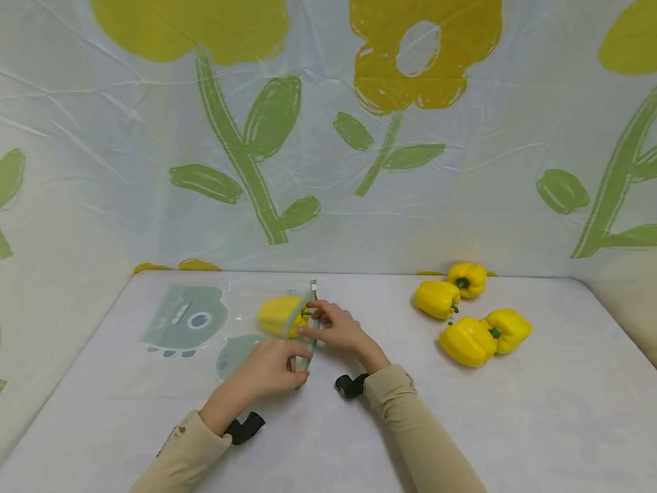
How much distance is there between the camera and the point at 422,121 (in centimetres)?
45.5

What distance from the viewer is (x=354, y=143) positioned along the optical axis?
473 millimetres

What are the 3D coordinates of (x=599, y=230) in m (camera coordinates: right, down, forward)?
(0.493, -0.032, 0.580)

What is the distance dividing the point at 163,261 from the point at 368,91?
0.56 meters

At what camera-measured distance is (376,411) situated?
1.499 feet

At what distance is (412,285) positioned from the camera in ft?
2.28

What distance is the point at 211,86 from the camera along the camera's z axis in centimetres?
41.8

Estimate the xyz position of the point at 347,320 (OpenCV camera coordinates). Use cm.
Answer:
(3.3, 14.2, 55.4)

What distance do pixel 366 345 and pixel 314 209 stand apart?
26.9cm

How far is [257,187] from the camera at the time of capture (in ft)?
1.78

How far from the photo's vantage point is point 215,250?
0.67 meters

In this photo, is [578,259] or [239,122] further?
[578,259]

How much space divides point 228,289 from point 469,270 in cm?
48.9

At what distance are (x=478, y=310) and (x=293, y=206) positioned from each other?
0.42 meters

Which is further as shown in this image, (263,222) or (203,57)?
(263,222)

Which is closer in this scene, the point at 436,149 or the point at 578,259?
the point at 436,149

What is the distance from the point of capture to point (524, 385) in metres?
0.52

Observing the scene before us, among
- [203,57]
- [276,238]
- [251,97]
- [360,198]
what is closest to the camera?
[203,57]

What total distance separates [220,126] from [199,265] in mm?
361

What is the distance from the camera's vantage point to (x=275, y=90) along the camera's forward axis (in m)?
0.43

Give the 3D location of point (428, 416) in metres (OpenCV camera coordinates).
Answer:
(0.123, 0.230, 0.391)

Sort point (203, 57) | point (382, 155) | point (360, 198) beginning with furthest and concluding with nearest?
point (360, 198), point (382, 155), point (203, 57)

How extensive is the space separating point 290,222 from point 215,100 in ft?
0.82
